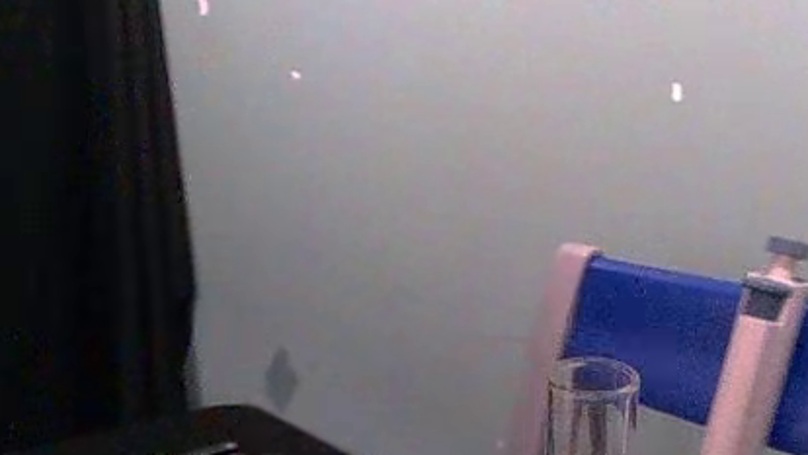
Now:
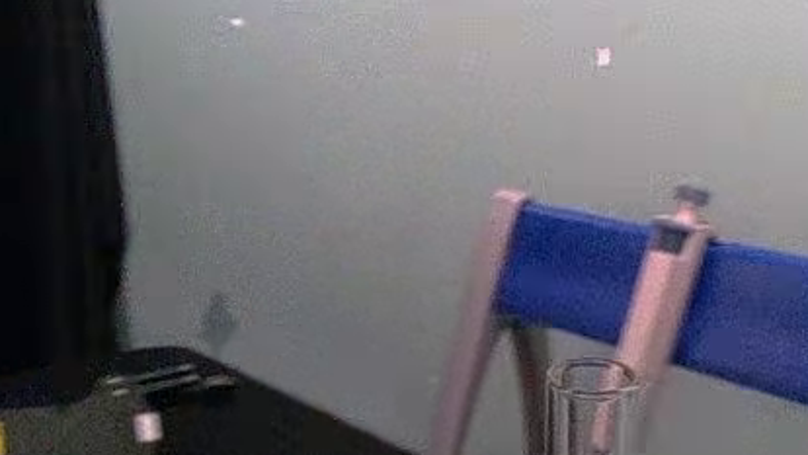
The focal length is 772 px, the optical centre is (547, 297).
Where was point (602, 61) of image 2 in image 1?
[675, 96]
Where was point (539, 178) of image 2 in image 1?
[612, 232]
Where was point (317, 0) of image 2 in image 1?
[374, 48]
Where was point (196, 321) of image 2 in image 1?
[260, 378]
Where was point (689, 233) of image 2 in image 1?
[787, 293]
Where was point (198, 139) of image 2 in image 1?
[261, 194]
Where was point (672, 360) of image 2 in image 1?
[770, 441]
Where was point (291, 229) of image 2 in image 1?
[353, 284]
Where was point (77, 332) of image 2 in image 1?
[147, 390]
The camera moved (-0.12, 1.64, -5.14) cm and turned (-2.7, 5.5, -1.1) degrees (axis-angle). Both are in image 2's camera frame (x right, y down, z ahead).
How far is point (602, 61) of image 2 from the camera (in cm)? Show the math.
Same point in image 1: (675, 96)
Lens distortion: small
Without the rotation = (675, 96) rotated by (2.7, -5.5, 1.1) degrees = (605, 61)
Shift in x = 605 − 602 = 3 px, too small to triangulate
Depth ≈ 53.9 cm
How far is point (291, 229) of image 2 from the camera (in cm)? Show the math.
Same point in image 1: (353, 284)
Lens distortion: small
Without the rotation = (353, 284) rotated by (2.7, -5.5, 1.1) degrees = (272, 242)
Shift in x = 272 − 291 = -19 px
Pixels from centre = 272 − 547 = -275 px
Depth = (focal length × move right − pixels from centre × move ahead) ÷ shift = (772 × (-0.12) − (-275) × (-5.14)) ÷ (-19) = (-92.64 − 1413.5) ÷ (-19) = -1506.14 ÷ (-19) = 79.3 cm
